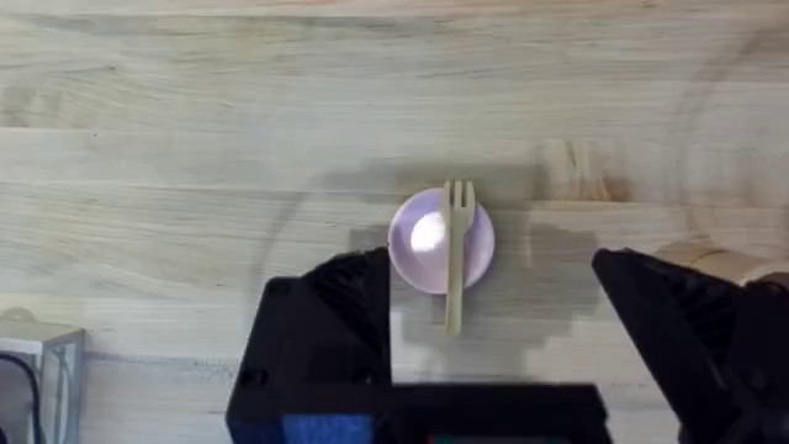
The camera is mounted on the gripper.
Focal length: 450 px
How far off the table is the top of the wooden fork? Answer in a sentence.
It reaches 1.8 cm.
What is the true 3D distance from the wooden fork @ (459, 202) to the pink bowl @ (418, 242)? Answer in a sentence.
That's roughly 4.4 cm.
